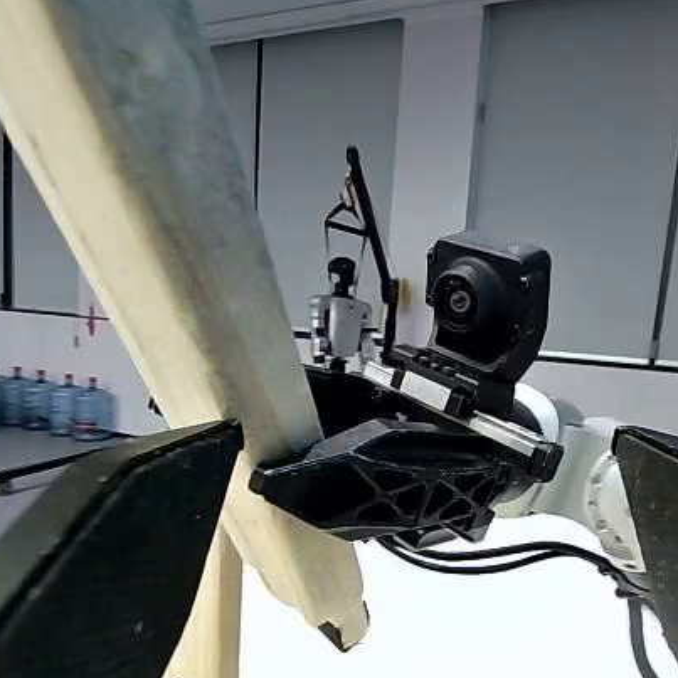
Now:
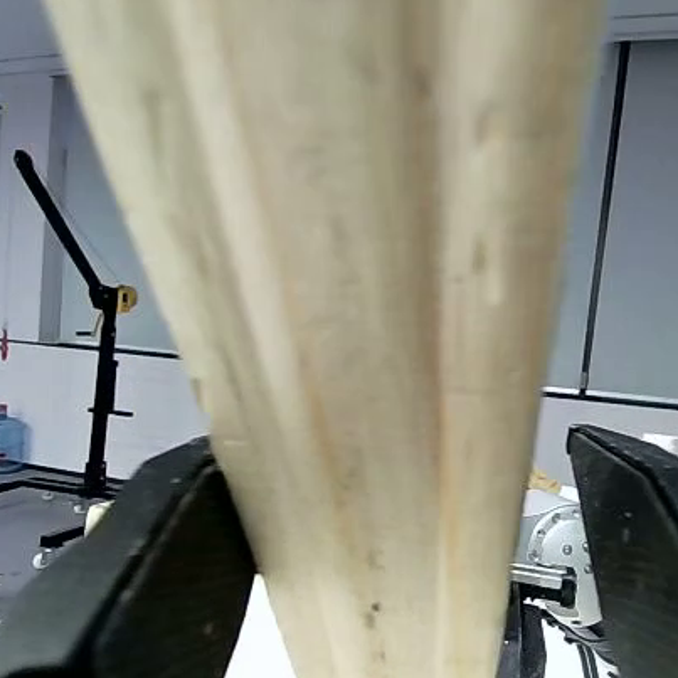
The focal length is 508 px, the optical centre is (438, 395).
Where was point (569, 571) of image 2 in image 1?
hidden
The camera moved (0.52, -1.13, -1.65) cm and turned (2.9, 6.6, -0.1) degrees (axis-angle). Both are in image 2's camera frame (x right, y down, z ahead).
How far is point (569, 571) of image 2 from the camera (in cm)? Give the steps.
In image 1: hidden, so can't triangulate
Depth ≈ 24.0 cm
